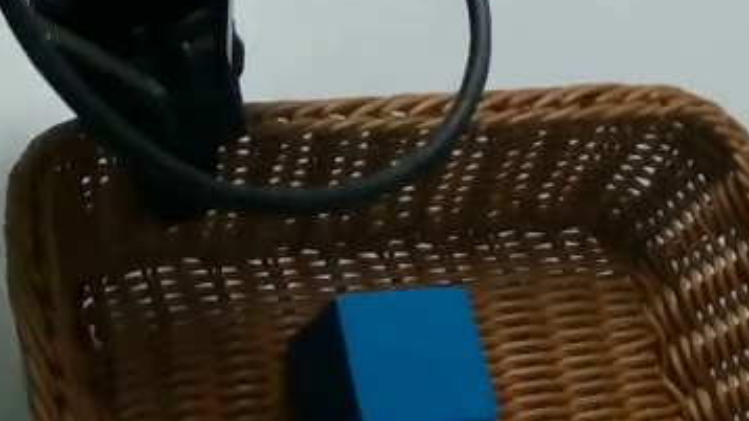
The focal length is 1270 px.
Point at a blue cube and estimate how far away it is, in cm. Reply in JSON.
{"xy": [388, 369], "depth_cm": 44.0}
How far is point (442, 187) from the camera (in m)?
0.511
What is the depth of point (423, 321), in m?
0.451
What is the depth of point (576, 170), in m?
0.526
